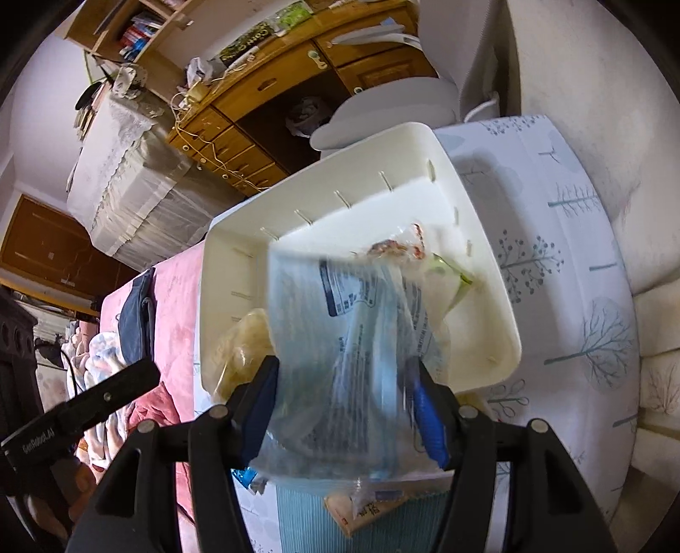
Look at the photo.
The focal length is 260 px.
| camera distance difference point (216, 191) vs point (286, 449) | 46.9 in. |
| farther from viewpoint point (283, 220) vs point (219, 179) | Point (219, 179). |
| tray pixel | (424, 132) |
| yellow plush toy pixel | Not in frame. |
